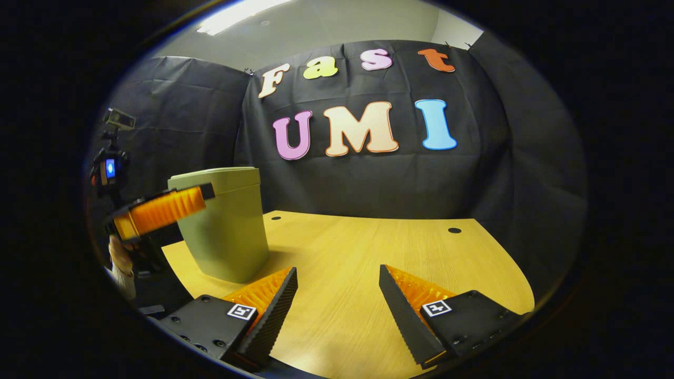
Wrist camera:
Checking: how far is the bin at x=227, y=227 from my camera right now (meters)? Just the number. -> 0.300
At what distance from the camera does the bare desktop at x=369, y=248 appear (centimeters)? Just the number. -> 50.7
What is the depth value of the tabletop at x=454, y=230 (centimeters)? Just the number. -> 54.5
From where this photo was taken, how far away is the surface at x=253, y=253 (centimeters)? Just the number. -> 38.5
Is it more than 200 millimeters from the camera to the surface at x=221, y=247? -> Yes.
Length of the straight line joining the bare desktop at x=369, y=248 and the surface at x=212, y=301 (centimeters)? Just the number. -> 48.5
